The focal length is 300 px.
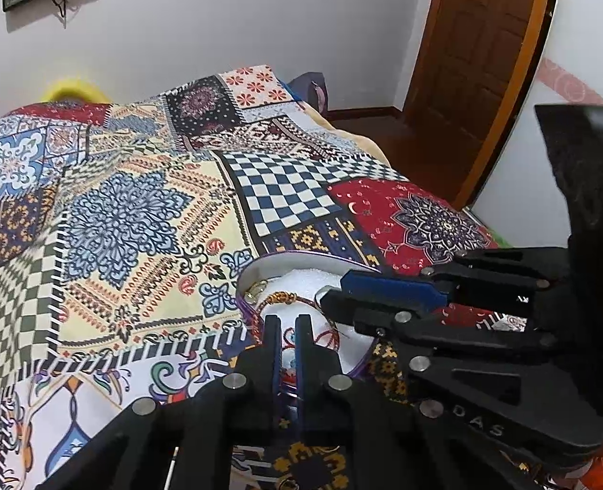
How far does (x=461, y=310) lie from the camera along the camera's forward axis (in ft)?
0.673

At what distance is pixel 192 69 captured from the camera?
1083 millimetres

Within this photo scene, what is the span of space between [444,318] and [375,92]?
199.6cm

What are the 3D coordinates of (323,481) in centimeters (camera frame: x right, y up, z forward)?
(1.4, -13.0, 12.3)

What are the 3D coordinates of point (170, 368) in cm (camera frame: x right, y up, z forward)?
(-8.1, -7.7, 15.9)

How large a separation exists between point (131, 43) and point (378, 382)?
1.345 metres

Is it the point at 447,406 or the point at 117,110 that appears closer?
the point at 447,406

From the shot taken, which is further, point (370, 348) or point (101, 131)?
point (101, 131)

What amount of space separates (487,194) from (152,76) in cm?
150.8

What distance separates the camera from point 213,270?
0.217 m

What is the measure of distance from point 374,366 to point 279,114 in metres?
0.523

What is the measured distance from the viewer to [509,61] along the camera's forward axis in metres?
1.073

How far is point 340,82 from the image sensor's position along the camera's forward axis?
1599 millimetres

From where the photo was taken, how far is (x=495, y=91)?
124.5 centimetres

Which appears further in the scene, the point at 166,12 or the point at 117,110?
the point at 166,12

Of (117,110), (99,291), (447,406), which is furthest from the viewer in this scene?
(117,110)

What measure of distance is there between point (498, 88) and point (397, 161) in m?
0.796

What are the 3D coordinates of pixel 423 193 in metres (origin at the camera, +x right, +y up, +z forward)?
(0.148, 0.062, 0.331)

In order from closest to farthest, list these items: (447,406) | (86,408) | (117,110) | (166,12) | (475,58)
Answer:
(447,406), (86,408), (117,110), (166,12), (475,58)

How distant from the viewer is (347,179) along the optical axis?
1.055 ft

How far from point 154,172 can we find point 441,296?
0.885 ft

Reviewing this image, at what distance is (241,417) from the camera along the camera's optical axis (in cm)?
6.9

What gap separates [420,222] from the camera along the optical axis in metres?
0.276
